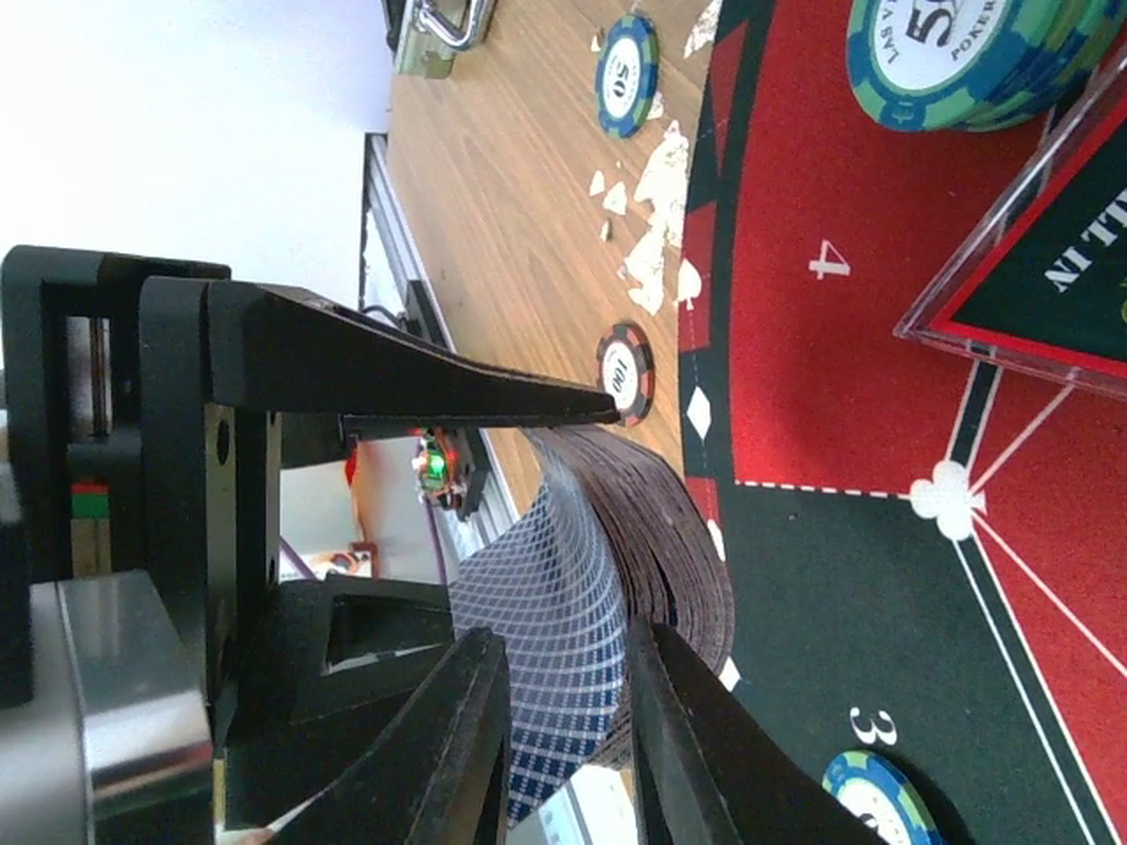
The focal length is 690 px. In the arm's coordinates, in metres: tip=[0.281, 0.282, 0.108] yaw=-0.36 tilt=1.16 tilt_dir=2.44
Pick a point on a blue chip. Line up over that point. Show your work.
Blue chip: at (627, 62)
Where the gripper would land: (731, 624)
Offset right in the picture ≈ -0.141 m
Offset up in the picture ≈ 0.137 m
Picture right, in the arm's axes = (cos(yaw), sin(yaw)) = (cos(-0.36), sin(-0.36)) = (0.936, -0.352)
Picture up, in the arm's axes = (-sin(yaw), cos(yaw)) = (0.352, 0.936)
Move = offset right × picture right + offset up × picture up = -0.141 × (0.936, -0.352) + 0.137 × (0.352, 0.936) = (-0.084, 0.178) m
New position = tip + move = (0.281, 0.282) + (-0.084, 0.178) = (0.197, 0.460) m
Distance to move = √((-0.084)² + 0.178²) = 0.197 m
Lined up to begin with (within 0.02 m)? 0.197 ≥ 0.02, so no
